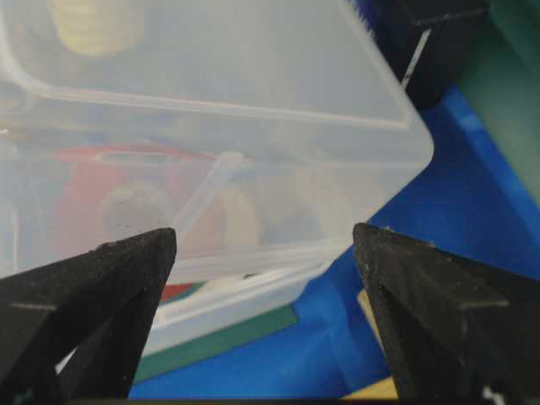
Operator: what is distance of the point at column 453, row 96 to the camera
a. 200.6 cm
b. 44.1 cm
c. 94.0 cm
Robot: b.
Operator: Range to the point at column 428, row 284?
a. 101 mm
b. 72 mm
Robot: a.
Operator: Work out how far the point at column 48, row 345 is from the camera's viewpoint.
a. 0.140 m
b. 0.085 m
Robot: b.
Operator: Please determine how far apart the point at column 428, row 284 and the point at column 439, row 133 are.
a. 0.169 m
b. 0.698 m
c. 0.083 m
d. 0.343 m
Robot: d.
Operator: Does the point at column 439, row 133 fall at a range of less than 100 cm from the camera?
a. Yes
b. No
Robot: a.
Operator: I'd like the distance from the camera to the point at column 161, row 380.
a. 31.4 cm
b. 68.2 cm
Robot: a.
